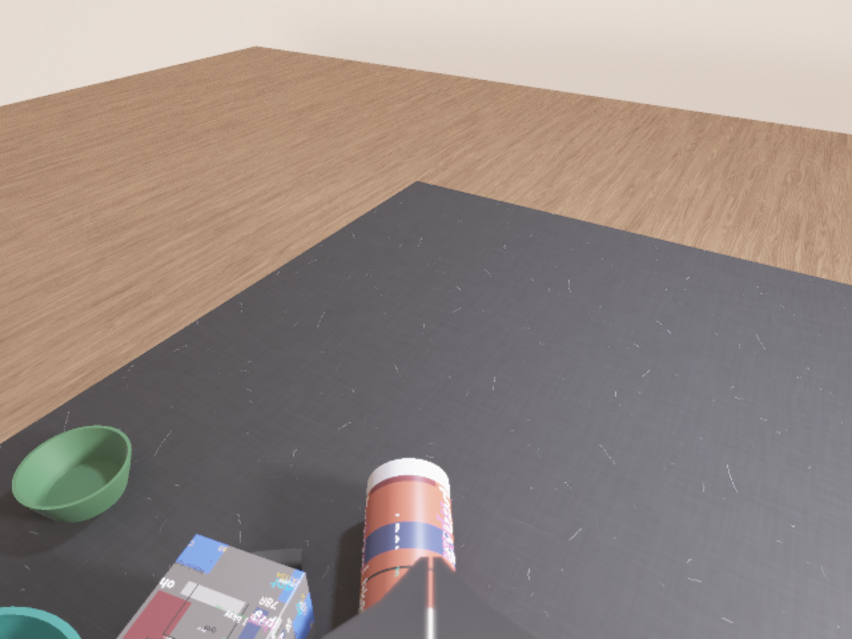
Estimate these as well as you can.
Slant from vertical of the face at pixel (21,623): 10°
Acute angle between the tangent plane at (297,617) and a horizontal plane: 90°
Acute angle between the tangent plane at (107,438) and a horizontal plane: 71°
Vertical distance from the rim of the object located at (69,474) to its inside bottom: 3 cm
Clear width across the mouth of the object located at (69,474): 8 cm
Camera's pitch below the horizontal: 36°
